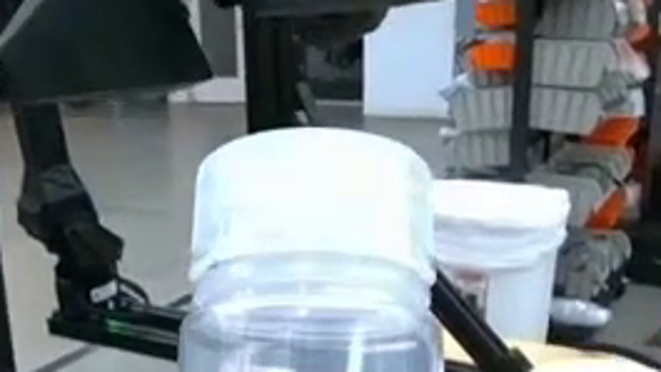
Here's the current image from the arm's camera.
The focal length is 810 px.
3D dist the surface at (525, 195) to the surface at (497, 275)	0.266 m
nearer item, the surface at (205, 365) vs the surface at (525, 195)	The surface at (205, 365)
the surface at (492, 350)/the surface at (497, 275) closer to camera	The surface at (492, 350)
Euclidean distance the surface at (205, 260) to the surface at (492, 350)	0.540 m
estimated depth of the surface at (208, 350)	0.096 m
